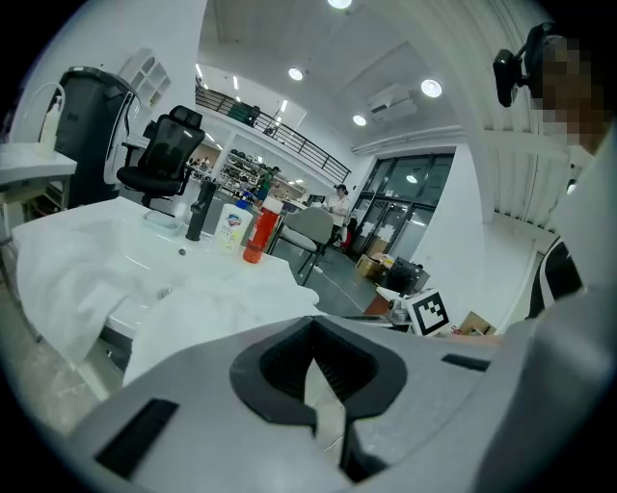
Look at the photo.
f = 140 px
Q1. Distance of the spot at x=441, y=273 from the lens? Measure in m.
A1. 2.326 m

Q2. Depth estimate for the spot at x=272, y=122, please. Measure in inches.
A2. 185.4 in

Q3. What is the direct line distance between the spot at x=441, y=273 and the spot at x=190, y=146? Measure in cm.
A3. 432.2 cm

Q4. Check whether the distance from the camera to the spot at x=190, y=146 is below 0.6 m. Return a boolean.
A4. false

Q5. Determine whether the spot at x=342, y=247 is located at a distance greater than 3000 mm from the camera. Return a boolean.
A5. true

